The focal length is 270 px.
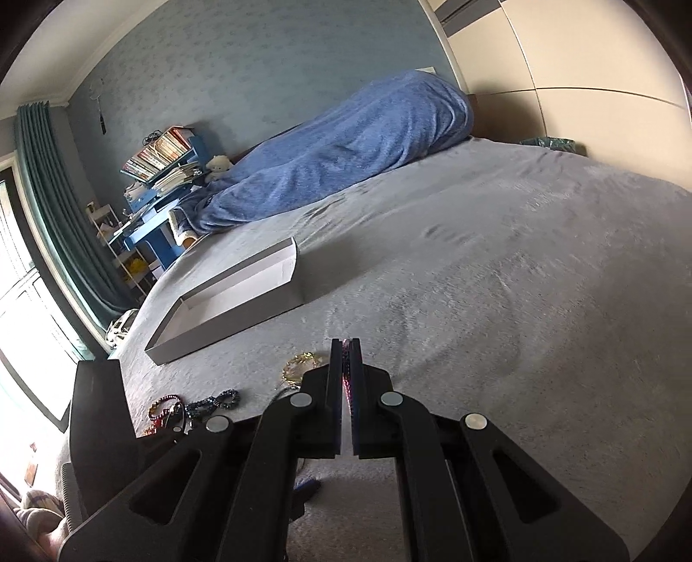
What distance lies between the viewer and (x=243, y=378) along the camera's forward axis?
0.263 m

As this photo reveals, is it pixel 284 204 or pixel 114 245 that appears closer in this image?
pixel 284 204

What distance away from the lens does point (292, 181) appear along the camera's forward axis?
0.988m

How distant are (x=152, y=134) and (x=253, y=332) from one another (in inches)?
79.98

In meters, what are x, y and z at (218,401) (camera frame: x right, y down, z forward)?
(-0.131, 0.124, 0.239)

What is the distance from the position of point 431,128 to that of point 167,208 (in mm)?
1502

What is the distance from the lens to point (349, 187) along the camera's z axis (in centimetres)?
92.0

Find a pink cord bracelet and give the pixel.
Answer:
(346, 368)

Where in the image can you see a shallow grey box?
(242,298)

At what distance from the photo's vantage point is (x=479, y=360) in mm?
174

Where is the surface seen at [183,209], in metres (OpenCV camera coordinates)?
(-0.739, -0.346, 1.040)

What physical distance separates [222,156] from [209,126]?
29.5cm

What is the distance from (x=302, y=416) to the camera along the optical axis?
0.235ft

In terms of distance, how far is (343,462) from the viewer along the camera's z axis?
149 mm

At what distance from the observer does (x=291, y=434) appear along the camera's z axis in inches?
2.49

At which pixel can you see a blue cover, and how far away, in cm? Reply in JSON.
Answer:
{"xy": [346, 151], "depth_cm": 94.9}

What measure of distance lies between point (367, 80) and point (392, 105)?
88.7 cm

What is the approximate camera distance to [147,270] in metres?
1.893

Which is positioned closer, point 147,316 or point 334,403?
point 334,403

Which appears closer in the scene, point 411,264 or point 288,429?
point 288,429
